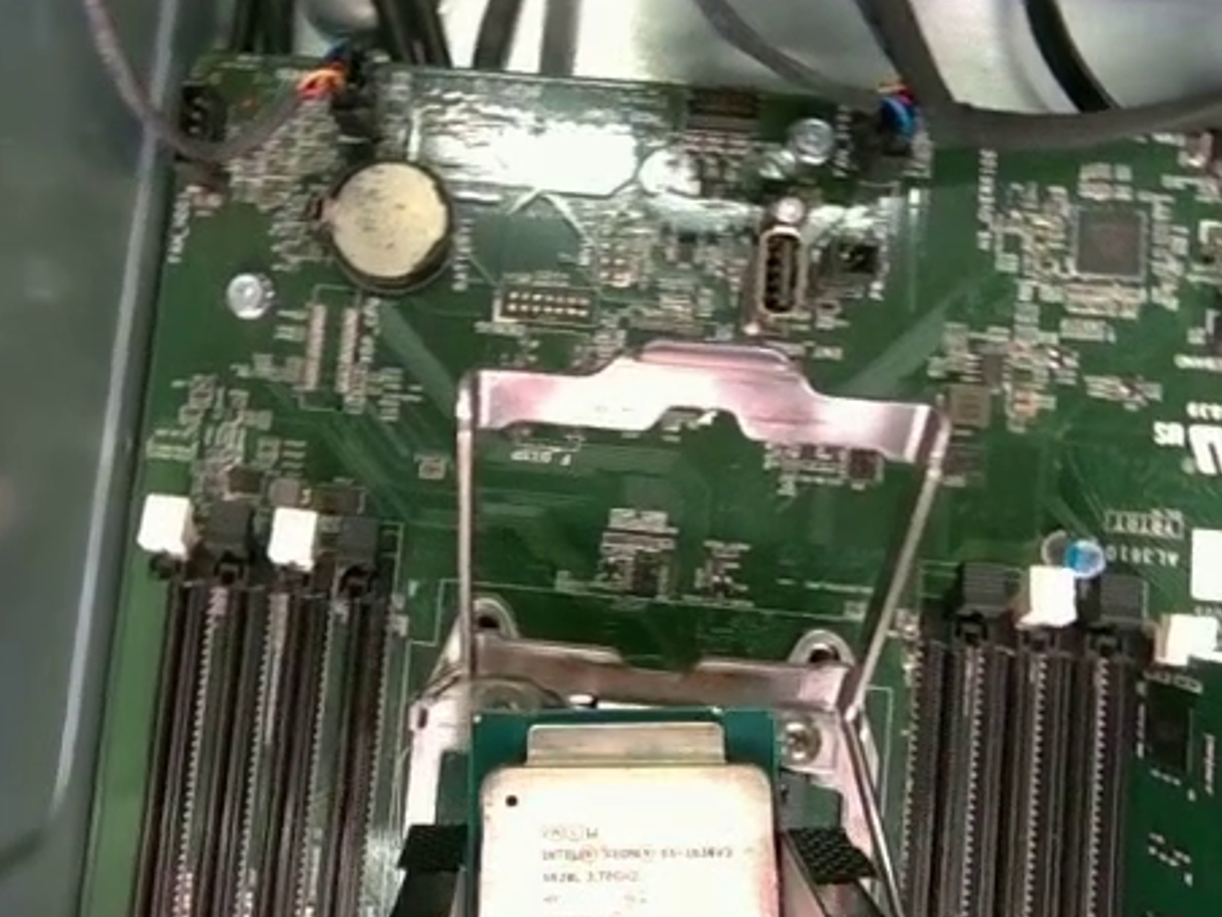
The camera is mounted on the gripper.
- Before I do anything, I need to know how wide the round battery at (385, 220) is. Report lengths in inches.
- 0.8 in
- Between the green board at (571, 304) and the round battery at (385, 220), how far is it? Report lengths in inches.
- 1.4 in
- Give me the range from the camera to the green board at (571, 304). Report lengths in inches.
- 7.2 in
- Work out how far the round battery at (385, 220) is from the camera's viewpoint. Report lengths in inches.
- 7.1 in
